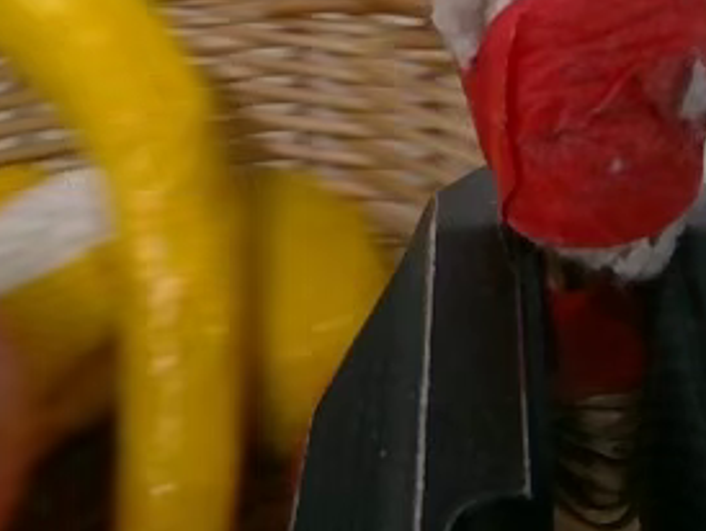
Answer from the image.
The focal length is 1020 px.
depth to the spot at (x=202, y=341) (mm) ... 179
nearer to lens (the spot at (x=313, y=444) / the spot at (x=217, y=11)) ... spot at (x=313, y=444)
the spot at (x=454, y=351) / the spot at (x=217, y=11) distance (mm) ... 186
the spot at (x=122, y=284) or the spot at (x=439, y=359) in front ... spot at (x=439, y=359)
